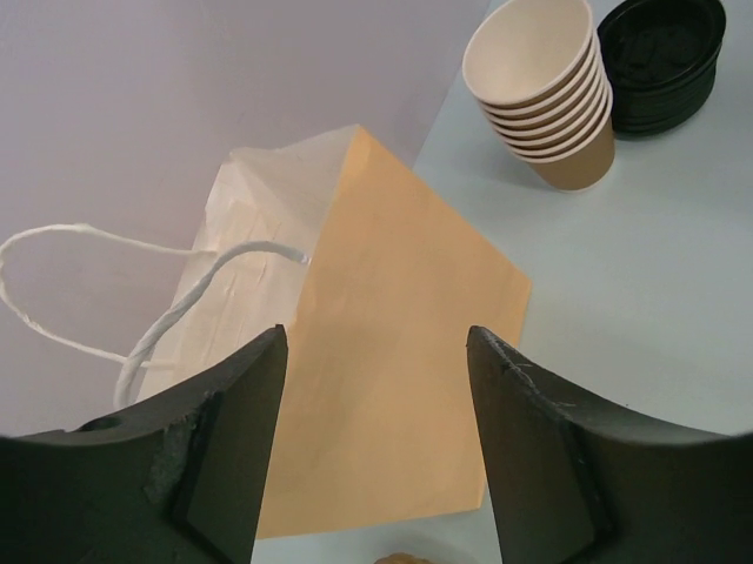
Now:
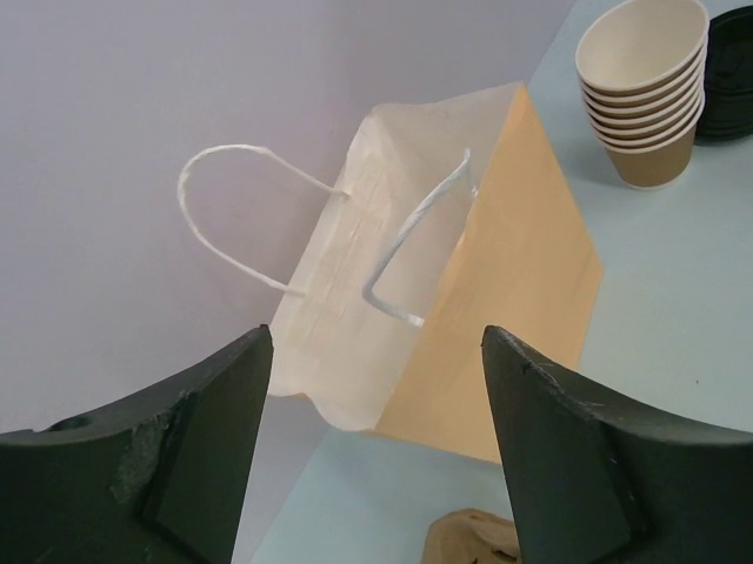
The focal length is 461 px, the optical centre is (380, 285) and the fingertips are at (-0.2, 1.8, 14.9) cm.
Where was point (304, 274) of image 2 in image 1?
[170, 344]
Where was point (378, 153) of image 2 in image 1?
[246, 198]
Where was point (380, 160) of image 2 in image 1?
[251, 205]
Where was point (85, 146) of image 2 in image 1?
out of view
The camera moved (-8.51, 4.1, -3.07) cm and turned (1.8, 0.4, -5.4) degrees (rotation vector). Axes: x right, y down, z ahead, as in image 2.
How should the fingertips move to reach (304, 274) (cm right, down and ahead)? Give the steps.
Same point in image 1: (170, 344)
Lens distortion: small
With the camera's turn undone = (170, 344) rotated by (-1.8, -0.4, 5.4) degrees = (160, 339)
Disparity in x = 160 − 304 = -144 px
Pixels from centre = 160 − 380 = -220 px
Depth = (focal length × move right − pixels from centre × move ahead) / disparity = (461 × (-8.51) − (-220) × (-3.07)) / (-144) = (-3923.11 − 675.4) / (-144) = -4598.51 / (-144) = 31.9 cm
Right of the camera = (x − centre x) × depth / focal length = (304 − 380) × 31.9 / 461 = -5.3 cm
Down from the camera = (y − centre y) × depth / focal length = (274 − 285) × 31.9 / 461 = -0.8 cm
From the fingertips = (right, down, depth) − fingertips = (-5.3, -0.8, 31.9) − (-0.2, 1.8, 14.9) = (-5.1, -2.6, 17.0) cm
Is that point where the fingertips would close? no
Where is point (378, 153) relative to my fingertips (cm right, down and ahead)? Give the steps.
Same point in image 1: (246, 198)
Lens distortion: small
With the camera's turn undone = (246, 198) rotated by (-1.8, -0.4, 5.4) degrees = (251, 200)
Disparity in x = 251 − 378 = -127 px
Pixels from centre = 251 − 380 = -129 px
Depth = (focal length × move right − pixels from centre × move ahead) / disparity = (461 × (-8.51) − (-129) × (-3.07)) / (-127) = (-3923.11 − 396.03) / (-127) = -4319.14 / (-127) = 34.0 cm
Right of the camera = (x − centre x) × depth / focal length = (378 − 380) × 34.0 / 461 = -0.1 cm
Down from the camera = (y − centre y) × depth / focal length = (153 − 285) × 34.0 / 461 = -9.7 cm
From the fingertips = (right, down, depth) − fingertips = (-0.1, -9.7, 34.0) − (-0.2, 1.8, 14.9) = (0.1, -11.5, 19.1) cm
Is that point where the fingertips would close? no
